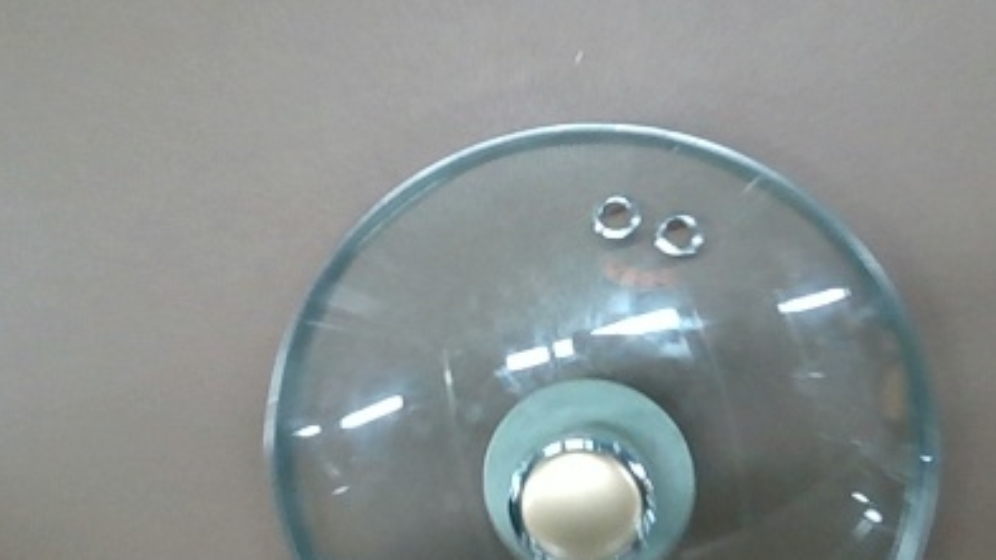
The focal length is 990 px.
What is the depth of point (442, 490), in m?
0.369
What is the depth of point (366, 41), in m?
0.345
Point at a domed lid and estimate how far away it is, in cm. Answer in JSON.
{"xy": [599, 426], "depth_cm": 32.6}
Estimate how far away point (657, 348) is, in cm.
35.3
